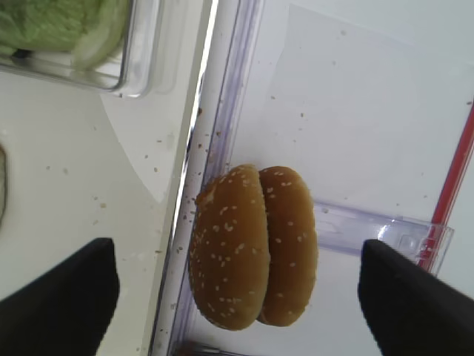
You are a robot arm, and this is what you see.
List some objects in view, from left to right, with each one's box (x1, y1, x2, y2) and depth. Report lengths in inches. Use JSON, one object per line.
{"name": "clear plastic container", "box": [0, 0, 187, 97], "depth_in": 7.6}
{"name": "green lettuce", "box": [0, 0, 128, 69], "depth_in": 8.4}
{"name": "clear plastic tray", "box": [168, 1, 454, 356], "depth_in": 11.1}
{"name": "sesame seed bun", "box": [189, 165, 270, 330], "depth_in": 6.6}
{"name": "sesame seed bun", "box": [258, 167, 318, 326], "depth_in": 7.2}

